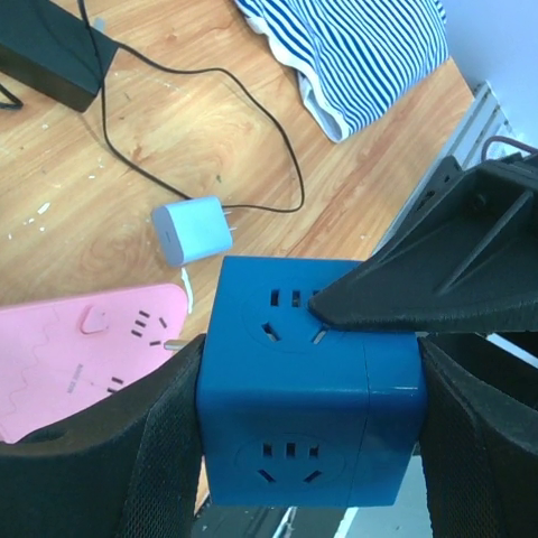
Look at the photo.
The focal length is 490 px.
Query: If the blue cube socket tows the white charger behind it, which way is the pair heading in the image, left or right?
Result: Right
Query: Which of the blue cube socket or the white charger leaves more empty space between itself and the bottom of the image?
Result: The white charger
Query: First claim: the pink power strip is nearer the camera than the blue cube socket. Second claim: the blue cube socket is nearer the camera than the pink power strip. Which is false, the first claim or the second claim?
Result: The first claim
Query: In a mirror-image copy of the picture, is the pink power strip farther right than the blue cube socket?
Result: Yes
Query: If a plate must go to the left of both the white charger and the pink power strip in the image, which one must it go beside, the pink power strip or the white charger?
Result: The pink power strip
Query: To drag a selection box from the center of the white charger to the center of the blue cube socket in top-origin pixel coordinates, would the y displacement be negative or positive?
Result: Positive
